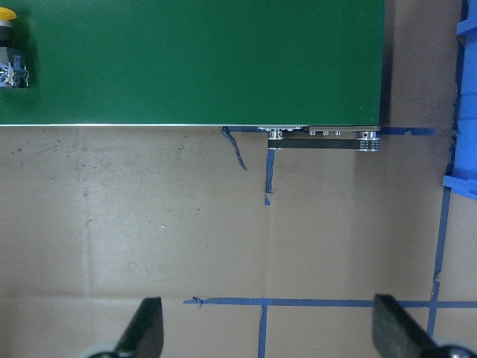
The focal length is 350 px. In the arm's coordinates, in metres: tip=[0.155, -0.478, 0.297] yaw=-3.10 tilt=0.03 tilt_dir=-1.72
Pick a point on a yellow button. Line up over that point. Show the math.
Yellow button: at (7, 15)
Going straight down, the gripper lands at: (248, 203)
Offset right in the picture ≈ -0.248 m
Offset up in the picture ≈ 0.217 m
Picture right, in the arm's axes = (cos(yaw), sin(yaw)) = (cos(-3.10), sin(-3.10)) = (-0.999, -0.042)
Picture up, in the arm's axes = (-sin(yaw), cos(yaw)) = (0.042, -0.999)
Move = offset right * picture right + offset up * picture up = -0.248 * (-0.999, -0.042) + 0.217 * (0.042, -0.999) = (0.257, -0.206) m
Goal = tip + move = (0.155, -0.478) + (0.257, -0.206) = (0.412, -0.684) m
Length of the move = sqrt(0.257^2 + (-0.206)^2) = 0.329 m
Lined up to begin with (within 0.02 m)? 0.329 >= 0.02, so no
